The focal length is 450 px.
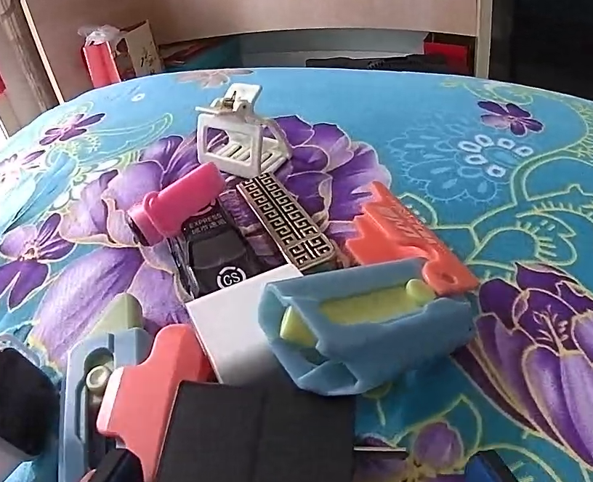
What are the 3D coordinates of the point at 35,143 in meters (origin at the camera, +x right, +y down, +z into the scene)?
(-0.247, -0.106, 0.372)

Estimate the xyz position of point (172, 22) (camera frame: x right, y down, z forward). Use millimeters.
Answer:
(-447, -834, 1475)

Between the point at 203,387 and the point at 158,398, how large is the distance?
21 mm

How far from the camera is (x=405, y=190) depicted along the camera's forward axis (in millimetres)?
225

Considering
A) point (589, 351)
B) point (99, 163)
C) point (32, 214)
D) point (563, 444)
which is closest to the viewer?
point (563, 444)

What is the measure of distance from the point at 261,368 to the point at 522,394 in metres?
0.090

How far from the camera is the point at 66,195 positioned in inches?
10.88

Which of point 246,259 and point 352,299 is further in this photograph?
point 246,259

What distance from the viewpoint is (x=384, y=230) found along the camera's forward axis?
6.68 inches

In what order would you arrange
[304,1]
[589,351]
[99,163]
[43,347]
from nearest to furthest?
[589,351] → [43,347] → [99,163] → [304,1]

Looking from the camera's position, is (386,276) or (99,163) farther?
(99,163)

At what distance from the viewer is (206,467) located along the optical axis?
100 millimetres

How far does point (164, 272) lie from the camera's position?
20.5 cm

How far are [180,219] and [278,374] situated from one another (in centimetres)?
8.5

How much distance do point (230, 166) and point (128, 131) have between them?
0.446 feet

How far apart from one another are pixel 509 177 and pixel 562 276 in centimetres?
7.2

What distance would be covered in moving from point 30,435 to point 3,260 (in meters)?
0.141

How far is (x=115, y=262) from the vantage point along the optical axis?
214mm

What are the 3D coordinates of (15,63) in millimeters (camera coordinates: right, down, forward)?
(-903, -637, 1179)

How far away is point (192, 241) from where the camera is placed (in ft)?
0.594

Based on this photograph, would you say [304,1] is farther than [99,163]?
Yes

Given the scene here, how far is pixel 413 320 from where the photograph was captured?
12.6 cm

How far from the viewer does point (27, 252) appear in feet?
0.764
